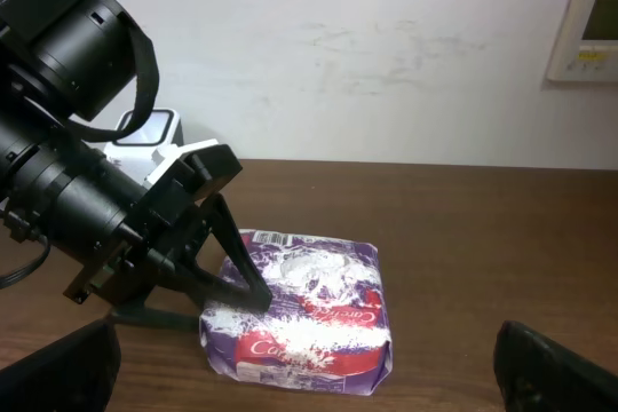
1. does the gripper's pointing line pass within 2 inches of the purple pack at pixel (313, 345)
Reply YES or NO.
NO.
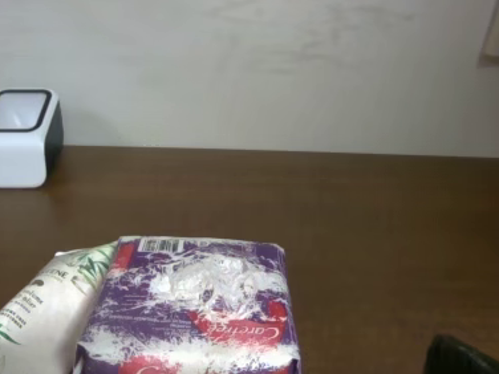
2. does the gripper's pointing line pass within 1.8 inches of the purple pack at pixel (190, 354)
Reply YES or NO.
NO.
